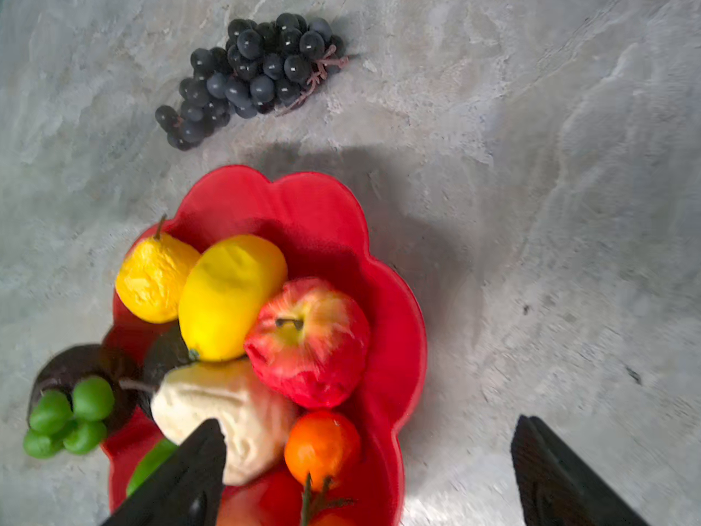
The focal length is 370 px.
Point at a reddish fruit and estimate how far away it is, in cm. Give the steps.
Location: (307, 340)
Endpoints: (260, 312), (362, 372)
Span in the image = sqrt((362 - 260)^2 + (372 - 312)^2) = 118 px
Real span: about 6.8 cm
Depth = focal length * real span / span in the image = 370 * 6.8 / 118 = 21.3 cm
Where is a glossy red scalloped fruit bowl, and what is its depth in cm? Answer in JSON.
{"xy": [300, 210], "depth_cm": 25.5}
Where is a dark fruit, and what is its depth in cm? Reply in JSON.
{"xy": [311, 46], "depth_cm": 26.8}
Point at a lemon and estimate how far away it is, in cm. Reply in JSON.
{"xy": [238, 274], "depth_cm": 22.6}
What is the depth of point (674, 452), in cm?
18.4
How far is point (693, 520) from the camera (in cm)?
17.7
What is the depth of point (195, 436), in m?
0.08
